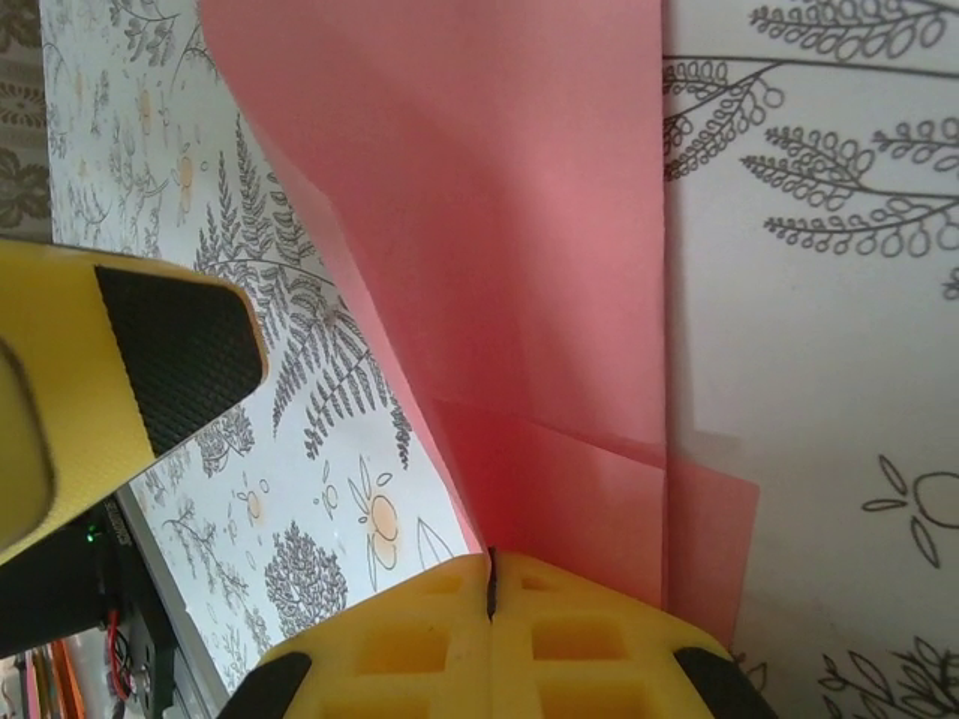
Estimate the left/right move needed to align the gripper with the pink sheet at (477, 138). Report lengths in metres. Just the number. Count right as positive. -0.002
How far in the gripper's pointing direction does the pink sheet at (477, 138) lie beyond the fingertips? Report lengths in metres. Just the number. 0.036
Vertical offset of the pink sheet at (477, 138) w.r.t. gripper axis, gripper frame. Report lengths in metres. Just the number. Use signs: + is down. -0.064
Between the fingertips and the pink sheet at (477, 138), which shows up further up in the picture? the pink sheet at (477, 138)
